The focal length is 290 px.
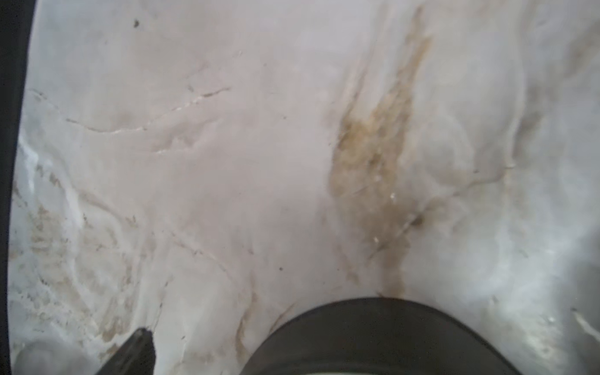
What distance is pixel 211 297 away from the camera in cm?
12.1

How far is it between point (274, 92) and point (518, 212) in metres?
0.076

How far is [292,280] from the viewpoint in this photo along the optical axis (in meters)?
0.108

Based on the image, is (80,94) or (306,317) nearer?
(306,317)

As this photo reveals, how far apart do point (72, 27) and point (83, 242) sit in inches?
4.03

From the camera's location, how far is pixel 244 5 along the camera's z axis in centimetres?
9.7

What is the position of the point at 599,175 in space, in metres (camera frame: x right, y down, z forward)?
(0.069, -0.003, 0.081)

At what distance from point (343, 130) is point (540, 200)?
0.170ft

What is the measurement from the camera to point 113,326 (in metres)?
0.145

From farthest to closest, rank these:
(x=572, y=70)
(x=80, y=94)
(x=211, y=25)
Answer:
1. (x=80, y=94)
2. (x=211, y=25)
3. (x=572, y=70)

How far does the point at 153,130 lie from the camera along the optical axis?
0.382 ft

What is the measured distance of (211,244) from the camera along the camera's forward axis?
11.7 cm

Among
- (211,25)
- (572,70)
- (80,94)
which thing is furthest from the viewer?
(80,94)

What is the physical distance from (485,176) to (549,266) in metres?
0.026

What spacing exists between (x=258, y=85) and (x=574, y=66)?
0.081 m

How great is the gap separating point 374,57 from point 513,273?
6.7 centimetres

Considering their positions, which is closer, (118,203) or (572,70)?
(572,70)

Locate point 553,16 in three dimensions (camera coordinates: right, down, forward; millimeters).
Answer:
(58, -38, 78)

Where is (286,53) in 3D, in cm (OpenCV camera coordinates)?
(-0.5, -4.2, 9.6)

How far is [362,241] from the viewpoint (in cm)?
9.9

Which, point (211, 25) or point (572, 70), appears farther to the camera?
point (211, 25)

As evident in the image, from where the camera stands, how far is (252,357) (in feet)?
0.379

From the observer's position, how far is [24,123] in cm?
14.3
